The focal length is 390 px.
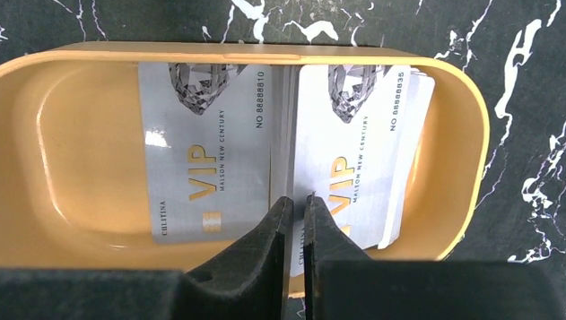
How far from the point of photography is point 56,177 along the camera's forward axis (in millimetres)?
168

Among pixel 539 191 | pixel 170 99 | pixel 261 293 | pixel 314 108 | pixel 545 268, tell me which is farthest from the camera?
pixel 545 268

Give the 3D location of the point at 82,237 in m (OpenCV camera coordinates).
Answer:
(-0.086, 0.033, 0.176)

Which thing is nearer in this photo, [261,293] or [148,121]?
[261,293]

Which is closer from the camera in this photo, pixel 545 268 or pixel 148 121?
pixel 148 121

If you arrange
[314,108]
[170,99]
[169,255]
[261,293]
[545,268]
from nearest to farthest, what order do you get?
[261,293] < [314,108] < [170,99] < [169,255] < [545,268]

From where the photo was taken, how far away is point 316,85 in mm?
139

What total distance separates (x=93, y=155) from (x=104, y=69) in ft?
0.120

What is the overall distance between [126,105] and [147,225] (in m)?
0.056

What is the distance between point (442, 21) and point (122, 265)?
0.183m

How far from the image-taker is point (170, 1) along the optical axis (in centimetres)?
15.6

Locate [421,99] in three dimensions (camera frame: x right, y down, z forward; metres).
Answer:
(0.057, -0.025, 0.156)

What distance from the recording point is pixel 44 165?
164 millimetres

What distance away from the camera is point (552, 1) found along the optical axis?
0.597 feet

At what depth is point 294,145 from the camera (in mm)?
150

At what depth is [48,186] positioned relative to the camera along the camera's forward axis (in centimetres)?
16.7

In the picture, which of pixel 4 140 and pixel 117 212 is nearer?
pixel 4 140

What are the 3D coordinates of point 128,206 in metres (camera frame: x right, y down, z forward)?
(-0.068, 0.021, 0.179)

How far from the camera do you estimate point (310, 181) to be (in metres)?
0.156

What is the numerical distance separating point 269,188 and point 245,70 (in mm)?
57

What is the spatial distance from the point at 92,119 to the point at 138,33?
3.9cm

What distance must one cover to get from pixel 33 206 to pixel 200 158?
67 millimetres

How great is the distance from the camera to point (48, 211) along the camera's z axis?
168mm
